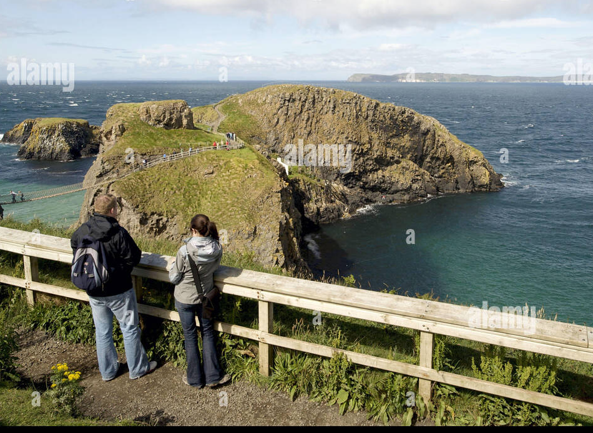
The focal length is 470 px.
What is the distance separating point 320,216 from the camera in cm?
4901

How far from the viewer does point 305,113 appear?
57.9 meters

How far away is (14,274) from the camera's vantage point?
8.49 metres

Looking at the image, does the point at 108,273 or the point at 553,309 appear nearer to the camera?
the point at 108,273

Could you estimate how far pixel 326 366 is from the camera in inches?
248

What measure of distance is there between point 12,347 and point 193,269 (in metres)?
3.25

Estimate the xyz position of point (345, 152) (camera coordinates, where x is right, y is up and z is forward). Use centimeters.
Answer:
(603, 788, 5647)

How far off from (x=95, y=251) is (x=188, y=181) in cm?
2829

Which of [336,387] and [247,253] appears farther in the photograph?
[247,253]

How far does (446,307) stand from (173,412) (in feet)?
11.9

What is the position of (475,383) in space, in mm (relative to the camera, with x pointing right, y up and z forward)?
(2074, -1925, 5436)

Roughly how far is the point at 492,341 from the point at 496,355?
0.72 m

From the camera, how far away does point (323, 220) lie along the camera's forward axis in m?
49.1

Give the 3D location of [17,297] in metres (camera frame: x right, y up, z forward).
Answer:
(-4.70, -1.36, 8.20)

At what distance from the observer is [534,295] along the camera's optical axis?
103ft

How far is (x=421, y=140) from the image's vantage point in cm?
6200

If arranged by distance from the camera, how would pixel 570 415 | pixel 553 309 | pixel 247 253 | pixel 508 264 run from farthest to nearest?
pixel 508 264 → pixel 553 309 → pixel 247 253 → pixel 570 415

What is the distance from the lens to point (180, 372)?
686cm

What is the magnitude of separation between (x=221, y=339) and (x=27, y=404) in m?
2.42

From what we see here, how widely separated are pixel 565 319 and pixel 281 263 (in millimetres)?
17362

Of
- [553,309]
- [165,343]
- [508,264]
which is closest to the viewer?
[165,343]

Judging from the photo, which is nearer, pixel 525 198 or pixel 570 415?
pixel 570 415

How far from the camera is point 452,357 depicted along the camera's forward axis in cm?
681
